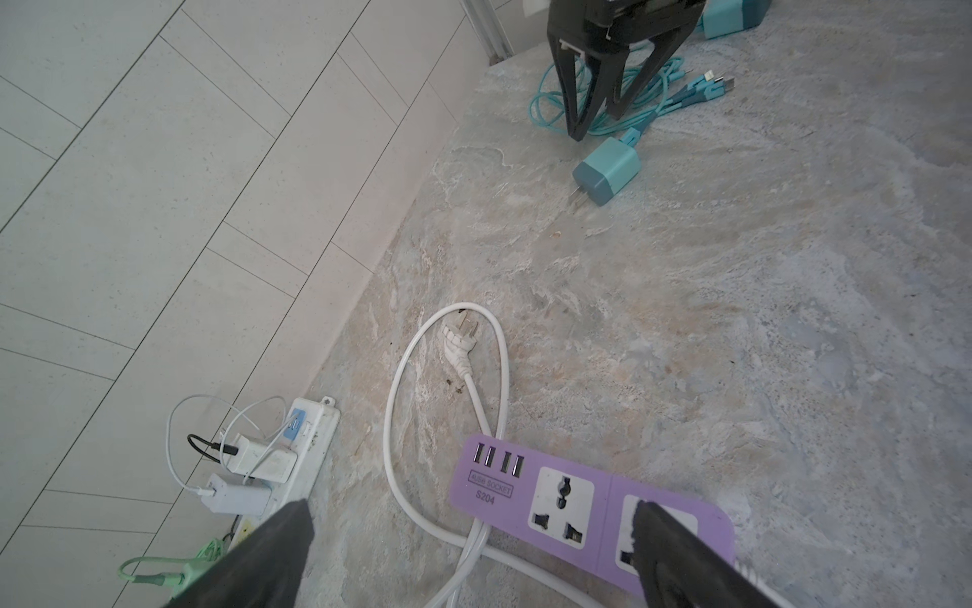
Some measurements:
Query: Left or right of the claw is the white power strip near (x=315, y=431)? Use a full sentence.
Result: In the photo, the white power strip near (x=315, y=431) is found to the left of the gripper.
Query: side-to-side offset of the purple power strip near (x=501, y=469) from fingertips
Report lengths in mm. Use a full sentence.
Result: The lateral move that lines the hand up with the purple power strip near (x=501, y=469) is 23 millimetres right.
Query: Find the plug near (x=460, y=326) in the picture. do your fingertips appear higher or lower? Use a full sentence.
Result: The fingertips are lower in the picture.
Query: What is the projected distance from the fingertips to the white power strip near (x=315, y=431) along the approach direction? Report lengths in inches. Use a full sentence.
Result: Looking down the gripper's axis, the fingertips are behind the white power strip near (x=315, y=431) by 9.8 inches.
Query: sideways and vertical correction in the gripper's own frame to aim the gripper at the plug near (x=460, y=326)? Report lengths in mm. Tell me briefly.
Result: Move 6 millimetres left and 74 millimetres down.
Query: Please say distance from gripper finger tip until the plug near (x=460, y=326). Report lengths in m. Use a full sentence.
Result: From the fingertips, the distance to the plug near (x=460, y=326) comes to 0.266 metres.
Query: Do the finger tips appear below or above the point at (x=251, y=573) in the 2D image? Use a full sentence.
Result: In the 2D image, the finger tips are above the point at (x=251, y=573).
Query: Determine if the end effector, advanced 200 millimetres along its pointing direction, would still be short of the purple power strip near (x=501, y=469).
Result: no
